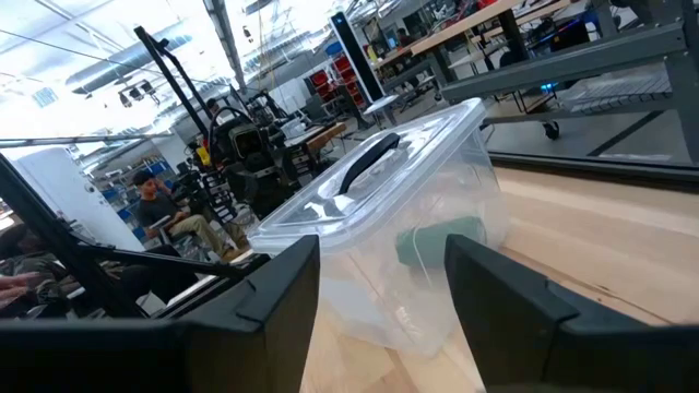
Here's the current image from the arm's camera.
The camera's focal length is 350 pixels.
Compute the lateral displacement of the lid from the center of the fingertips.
right 0.031 m
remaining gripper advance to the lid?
0.271 m
